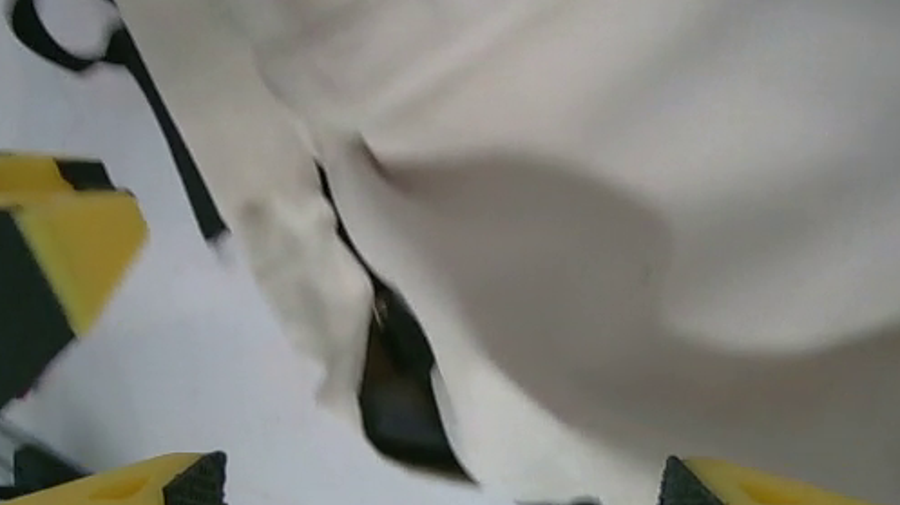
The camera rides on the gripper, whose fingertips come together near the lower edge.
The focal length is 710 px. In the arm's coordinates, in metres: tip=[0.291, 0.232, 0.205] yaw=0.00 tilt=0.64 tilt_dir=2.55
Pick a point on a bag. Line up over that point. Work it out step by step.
Bag: at (636, 71)
Spot straight below the gripper: (664, 315)
Gap right in the picture ~ -0.007 m
Gap up in the picture ~ 0.064 m
Picture right, in the arm's axes = (cos(yaw), sin(yaw)) = (cos(0.00), sin(0.00)) = (1.000, 0.000)
Picture up, in the arm's axes = (-sin(yaw), cos(yaw)) = (0.000, 1.000)
Move = gap right * picture right + gap up * picture up = -0.007 * (1.000, 0.000) + 0.064 * (0.000, 1.000) = (-0.007, 0.064) m
New position = tip + move = (0.291, 0.232) + (-0.007, 0.064) = (0.284, 0.296) m
Distance to move = sqrt((-0.007)**2 + 0.064**2) = 0.064 m
Lined up before the move (within 0.02 m)? 0.064 >= 0.02, so no
